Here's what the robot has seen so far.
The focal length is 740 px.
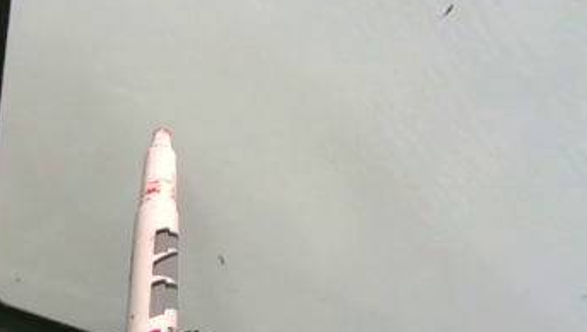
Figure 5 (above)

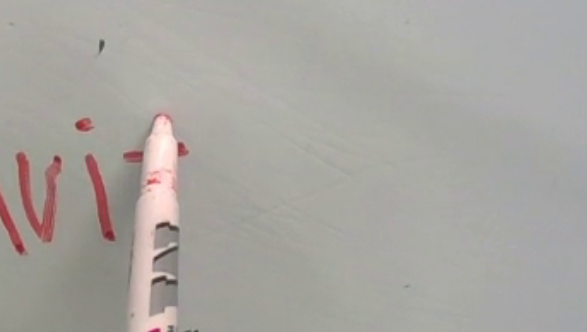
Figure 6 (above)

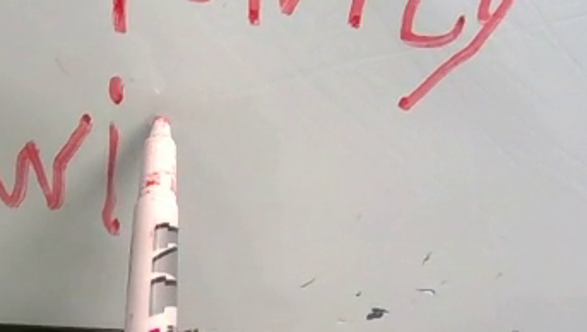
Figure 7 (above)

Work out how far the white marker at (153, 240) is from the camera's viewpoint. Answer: 14.9 centimetres.
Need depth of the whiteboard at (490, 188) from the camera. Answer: 22.6 centimetres.
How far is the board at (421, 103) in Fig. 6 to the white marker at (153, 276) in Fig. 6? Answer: 8.7 centimetres.
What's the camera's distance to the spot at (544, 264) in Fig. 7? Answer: 25.2 centimetres.
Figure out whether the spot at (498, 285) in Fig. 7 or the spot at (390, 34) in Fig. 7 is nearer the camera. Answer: The spot at (390, 34) in Fig. 7.
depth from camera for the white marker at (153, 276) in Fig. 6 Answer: 14.2 centimetres.
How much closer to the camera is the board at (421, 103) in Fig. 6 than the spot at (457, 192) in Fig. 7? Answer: 2.9 centimetres.
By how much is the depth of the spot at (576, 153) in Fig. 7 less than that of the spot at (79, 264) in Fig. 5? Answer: 6.0 centimetres.
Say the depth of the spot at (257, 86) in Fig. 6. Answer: 18.4 centimetres.
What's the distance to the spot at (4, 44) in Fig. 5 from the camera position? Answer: 25.6 centimetres.
